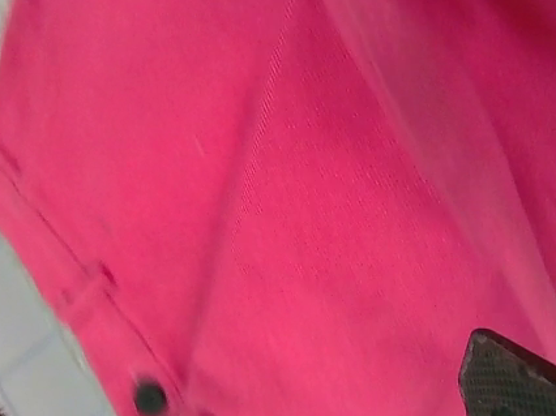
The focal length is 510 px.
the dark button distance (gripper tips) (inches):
7.9
